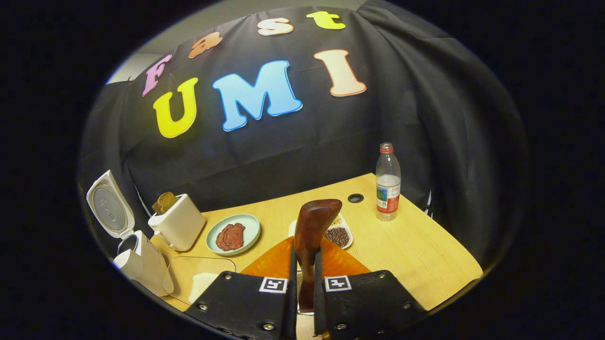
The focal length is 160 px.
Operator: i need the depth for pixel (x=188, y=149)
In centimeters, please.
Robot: Around 59.4 cm.
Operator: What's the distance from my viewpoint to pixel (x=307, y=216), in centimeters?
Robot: Roughly 9.1 cm.
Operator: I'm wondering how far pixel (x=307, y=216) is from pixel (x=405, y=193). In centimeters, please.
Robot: The distance is about 73.6 cm.
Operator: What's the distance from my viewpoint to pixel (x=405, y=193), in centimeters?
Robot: 62.1 cm.
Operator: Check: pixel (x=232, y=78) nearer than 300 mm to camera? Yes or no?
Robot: No
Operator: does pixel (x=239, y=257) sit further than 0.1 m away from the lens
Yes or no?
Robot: Yes
